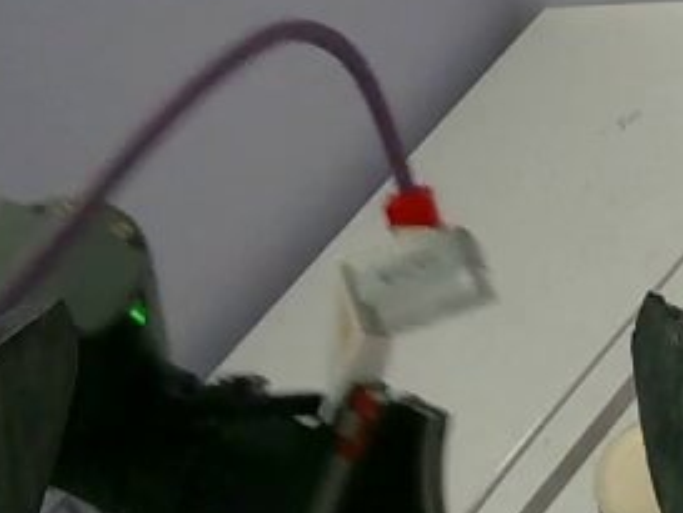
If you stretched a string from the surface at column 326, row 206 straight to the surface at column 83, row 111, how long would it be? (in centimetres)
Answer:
27.7 centimetres
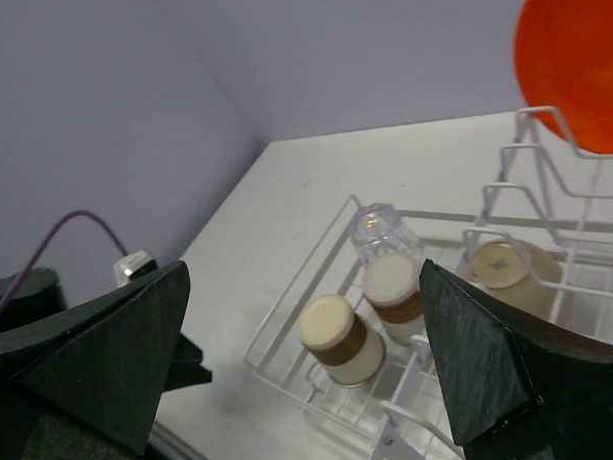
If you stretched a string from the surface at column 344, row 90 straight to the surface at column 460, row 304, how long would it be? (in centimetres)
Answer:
82.1 centimetres
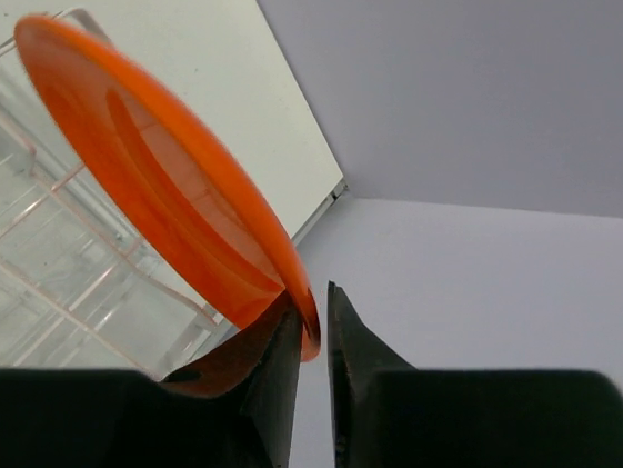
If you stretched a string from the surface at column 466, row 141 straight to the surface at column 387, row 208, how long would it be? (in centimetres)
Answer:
18.5 centimetres
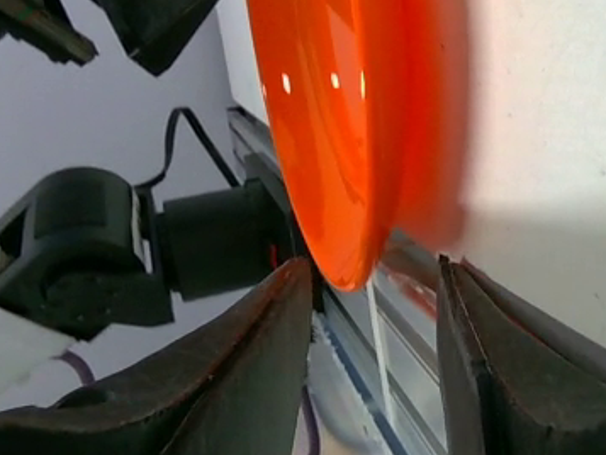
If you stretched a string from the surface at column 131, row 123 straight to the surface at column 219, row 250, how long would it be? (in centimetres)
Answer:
32.6 centimetres
